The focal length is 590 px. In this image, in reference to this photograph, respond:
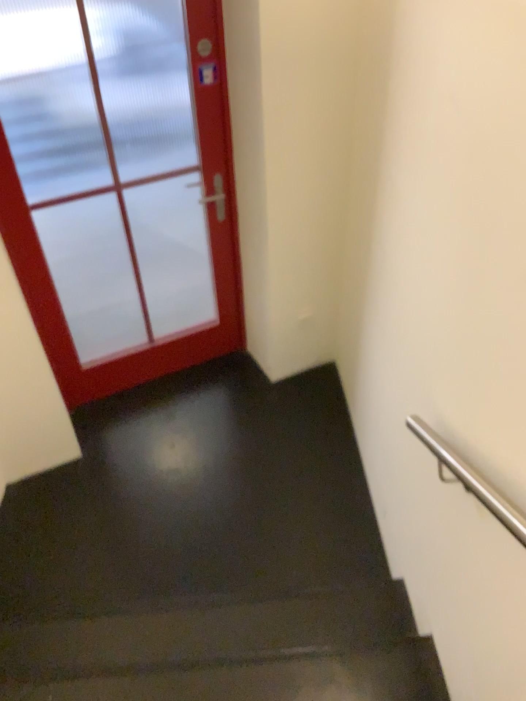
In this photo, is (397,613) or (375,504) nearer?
(397,613)

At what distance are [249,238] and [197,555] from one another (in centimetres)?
142

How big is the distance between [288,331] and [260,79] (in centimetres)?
124

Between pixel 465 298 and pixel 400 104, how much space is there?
71 centimetres

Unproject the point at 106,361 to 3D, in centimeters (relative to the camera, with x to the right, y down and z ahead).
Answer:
(-81, 7, 304)

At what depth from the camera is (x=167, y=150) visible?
2.95 metres

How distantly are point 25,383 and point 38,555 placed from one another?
0.72 metres

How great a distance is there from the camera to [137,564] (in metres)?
2.42

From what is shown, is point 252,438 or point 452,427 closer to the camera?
point 452,427

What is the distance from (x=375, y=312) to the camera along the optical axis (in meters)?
2.22

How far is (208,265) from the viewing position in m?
3.59

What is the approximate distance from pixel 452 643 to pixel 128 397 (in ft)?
6.63

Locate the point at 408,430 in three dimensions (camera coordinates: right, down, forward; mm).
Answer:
(451, 255, 1854)

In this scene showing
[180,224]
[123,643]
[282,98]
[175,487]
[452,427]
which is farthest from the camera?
[180,224]

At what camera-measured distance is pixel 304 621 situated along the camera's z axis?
6.68ft

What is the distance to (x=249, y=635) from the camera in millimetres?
1962

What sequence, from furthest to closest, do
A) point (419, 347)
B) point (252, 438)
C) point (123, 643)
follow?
point (252, 438)
point (123, 643)
point (419, 347)

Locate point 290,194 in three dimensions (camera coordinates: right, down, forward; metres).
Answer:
(0.11, -0.65, 2.50)

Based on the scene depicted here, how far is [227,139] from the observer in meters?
2.58

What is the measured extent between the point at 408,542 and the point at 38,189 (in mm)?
1933

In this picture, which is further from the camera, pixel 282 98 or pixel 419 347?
pixel 282 98

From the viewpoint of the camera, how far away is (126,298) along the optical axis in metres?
3.84

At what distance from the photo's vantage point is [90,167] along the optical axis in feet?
8.13
